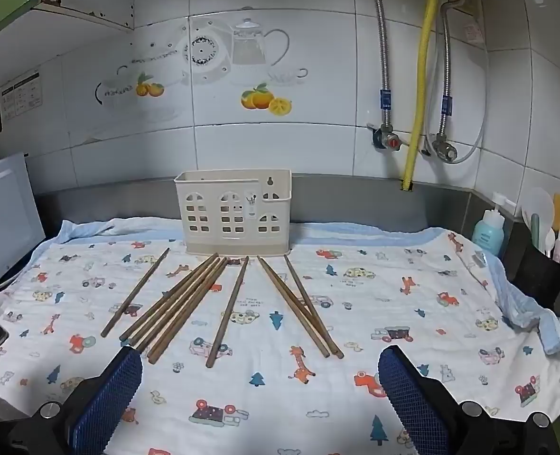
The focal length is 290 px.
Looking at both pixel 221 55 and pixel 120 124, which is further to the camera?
pixel 120 124

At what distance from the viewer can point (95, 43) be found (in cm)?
46.7

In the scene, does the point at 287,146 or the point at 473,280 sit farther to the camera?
the point at 287,146

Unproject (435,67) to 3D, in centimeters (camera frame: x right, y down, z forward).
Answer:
(33.6, -35.4, 49.6)

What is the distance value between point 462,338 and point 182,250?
50.5 cm

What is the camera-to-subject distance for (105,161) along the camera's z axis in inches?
23.30

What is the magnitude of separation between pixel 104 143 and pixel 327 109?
0.499 m

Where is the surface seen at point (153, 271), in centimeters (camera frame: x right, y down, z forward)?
(-22.0, 7.3, 46.9)

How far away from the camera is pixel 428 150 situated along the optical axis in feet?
1.876

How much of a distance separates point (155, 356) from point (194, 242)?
0.253 meters

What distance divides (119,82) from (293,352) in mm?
629

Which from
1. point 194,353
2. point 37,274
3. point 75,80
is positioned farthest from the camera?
point 75,80

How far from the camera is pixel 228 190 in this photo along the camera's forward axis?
468mm

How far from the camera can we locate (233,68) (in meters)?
0.522

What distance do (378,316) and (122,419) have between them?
34.5 cm

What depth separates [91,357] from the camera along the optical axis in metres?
0.286

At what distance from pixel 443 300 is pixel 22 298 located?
74.1cm

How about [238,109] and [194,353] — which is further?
[238,109]

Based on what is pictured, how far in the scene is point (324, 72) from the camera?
20.75 inches

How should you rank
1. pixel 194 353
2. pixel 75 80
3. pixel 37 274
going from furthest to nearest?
1. pixel 75 80
2. pixel 37 274
3. pixel 194 353

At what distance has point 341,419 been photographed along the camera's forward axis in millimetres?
237

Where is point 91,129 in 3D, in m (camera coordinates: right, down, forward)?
(-0.432, -0.248, 0.555)

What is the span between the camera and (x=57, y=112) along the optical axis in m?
0.526
